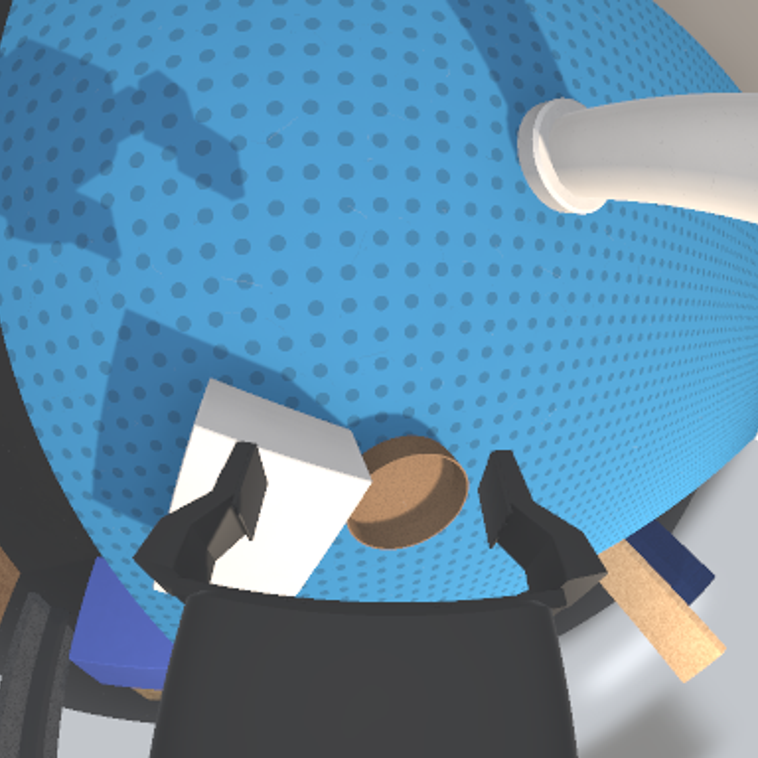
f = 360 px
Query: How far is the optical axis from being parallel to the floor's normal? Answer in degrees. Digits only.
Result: 29
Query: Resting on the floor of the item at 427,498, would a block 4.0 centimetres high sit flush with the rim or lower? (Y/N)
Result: N.
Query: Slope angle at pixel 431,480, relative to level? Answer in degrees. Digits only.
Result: 0
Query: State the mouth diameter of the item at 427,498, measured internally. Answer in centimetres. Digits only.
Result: 9.8
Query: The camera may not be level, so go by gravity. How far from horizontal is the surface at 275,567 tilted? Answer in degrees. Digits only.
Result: 0
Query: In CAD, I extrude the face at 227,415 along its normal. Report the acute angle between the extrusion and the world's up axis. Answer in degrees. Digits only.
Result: 90
